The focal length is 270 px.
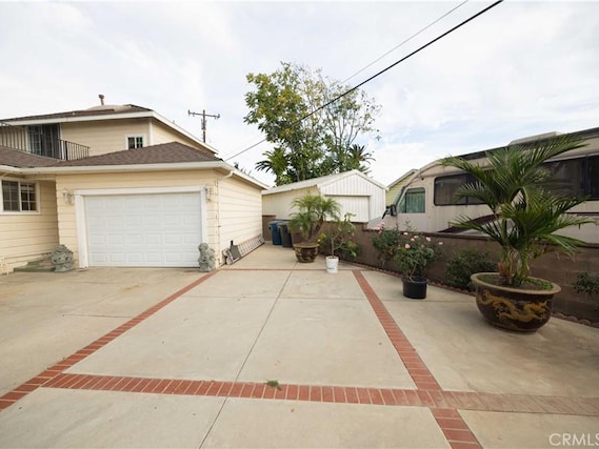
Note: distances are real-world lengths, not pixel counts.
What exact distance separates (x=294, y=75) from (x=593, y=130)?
20496mm

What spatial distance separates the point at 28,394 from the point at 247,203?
390 inches

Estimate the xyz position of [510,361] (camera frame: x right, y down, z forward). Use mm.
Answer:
(2287, 1487, 2992)

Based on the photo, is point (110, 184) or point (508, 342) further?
point (110, 184)

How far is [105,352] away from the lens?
316 cm

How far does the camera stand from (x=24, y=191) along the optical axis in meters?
8.25

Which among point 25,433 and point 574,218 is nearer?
point 25,433

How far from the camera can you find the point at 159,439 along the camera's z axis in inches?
74.2

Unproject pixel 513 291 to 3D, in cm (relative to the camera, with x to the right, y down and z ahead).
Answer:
(273, 86, 352)

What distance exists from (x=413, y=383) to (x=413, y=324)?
151 centimetres

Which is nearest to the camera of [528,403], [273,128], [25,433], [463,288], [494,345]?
[25,433]

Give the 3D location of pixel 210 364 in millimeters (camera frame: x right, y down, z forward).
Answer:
(-975, 1519, 2889)

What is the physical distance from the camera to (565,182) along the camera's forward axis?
5.27 m

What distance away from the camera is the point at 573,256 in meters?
4.09

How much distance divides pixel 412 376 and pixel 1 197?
11.0 metres

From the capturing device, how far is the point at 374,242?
24.2ft

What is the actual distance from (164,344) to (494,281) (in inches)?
184

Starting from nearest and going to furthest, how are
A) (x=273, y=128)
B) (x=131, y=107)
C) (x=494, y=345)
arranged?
(x=494, y=345) < (x=131, y=107) < (x=273, y=128)

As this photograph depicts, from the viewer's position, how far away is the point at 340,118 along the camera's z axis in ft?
79.0

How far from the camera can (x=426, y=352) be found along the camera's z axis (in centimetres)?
318

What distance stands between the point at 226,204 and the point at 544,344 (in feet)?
26.3

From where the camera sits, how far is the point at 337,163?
23.8 m
